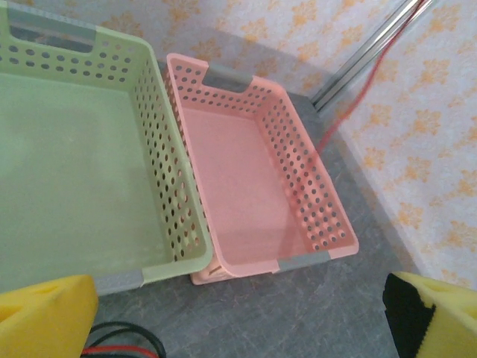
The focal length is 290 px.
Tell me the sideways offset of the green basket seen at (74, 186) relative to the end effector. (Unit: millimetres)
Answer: Left: 172 mm
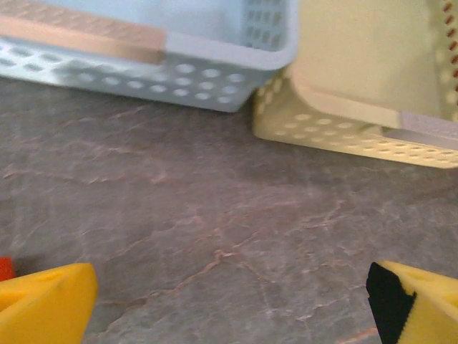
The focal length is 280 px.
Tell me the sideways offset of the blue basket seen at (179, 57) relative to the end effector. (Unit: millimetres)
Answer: Left: 25 mm
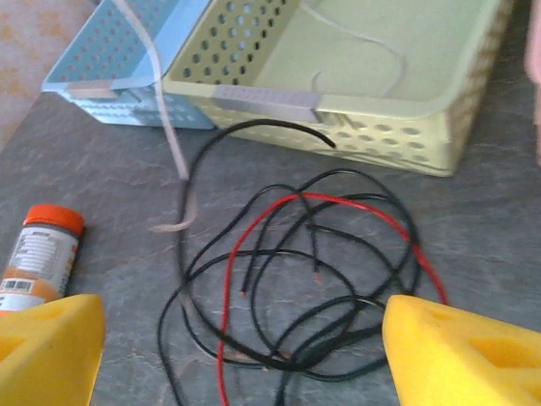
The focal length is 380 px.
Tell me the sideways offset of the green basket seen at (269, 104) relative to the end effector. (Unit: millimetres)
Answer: Right: 14 mm
